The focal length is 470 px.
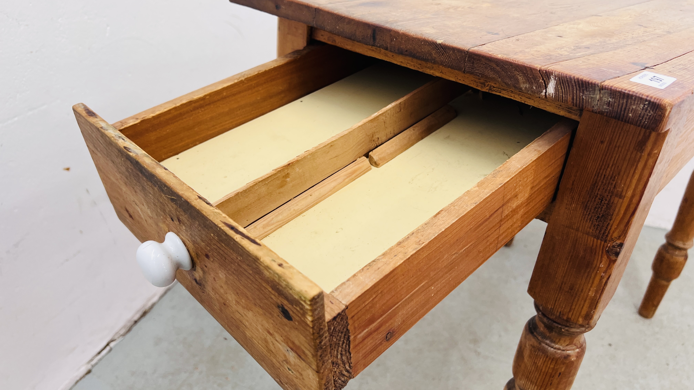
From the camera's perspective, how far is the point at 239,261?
1.19ft

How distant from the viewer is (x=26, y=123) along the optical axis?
883mm

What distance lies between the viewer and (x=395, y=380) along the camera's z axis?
3.65ft

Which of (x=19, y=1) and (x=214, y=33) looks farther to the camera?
(x=214, y=33)

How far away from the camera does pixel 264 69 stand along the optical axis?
70 centimetres

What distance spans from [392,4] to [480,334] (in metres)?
0.88

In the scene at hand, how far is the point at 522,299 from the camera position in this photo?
4.38 feet

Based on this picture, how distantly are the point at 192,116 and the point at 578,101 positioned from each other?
1.55ft

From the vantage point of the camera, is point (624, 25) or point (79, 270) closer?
point (624, 25)

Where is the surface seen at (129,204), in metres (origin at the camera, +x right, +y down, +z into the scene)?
(-0.26, 0.01, 0.55)

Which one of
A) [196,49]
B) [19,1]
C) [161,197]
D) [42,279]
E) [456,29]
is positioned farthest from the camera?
[196,49]

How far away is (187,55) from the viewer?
46.3 inches

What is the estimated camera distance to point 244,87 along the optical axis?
681mm

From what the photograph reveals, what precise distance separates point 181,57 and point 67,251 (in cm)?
52

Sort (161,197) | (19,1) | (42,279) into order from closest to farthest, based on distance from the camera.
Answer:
(161,197), (19,1), (42,279)

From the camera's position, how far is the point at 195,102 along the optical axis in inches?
24.9

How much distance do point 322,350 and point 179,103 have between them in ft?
1.35

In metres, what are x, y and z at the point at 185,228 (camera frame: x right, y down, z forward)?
(-0.14, 0.03, 0.42)

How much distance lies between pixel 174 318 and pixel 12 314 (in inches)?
15.5

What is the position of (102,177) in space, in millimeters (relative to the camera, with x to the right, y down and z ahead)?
(-310, -22, 598)

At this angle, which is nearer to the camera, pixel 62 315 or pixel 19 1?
pixel 19 1

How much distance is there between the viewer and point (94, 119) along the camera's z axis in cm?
53

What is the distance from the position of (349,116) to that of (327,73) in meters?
0.14
